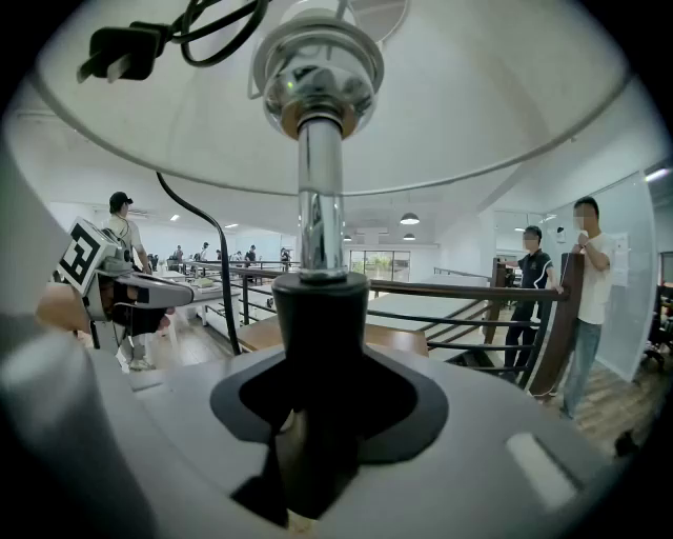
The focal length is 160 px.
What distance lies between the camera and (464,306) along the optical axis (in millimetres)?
1974

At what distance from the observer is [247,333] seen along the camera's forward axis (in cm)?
78.3

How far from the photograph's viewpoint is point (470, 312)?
6.298 feet

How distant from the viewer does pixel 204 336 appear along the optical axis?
6.012 feet

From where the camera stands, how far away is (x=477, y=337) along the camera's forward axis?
5.945 feet

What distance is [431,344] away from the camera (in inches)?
35.91

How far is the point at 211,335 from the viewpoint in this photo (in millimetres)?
1884

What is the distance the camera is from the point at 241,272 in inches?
67.19

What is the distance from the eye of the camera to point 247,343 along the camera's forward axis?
0.69 meters
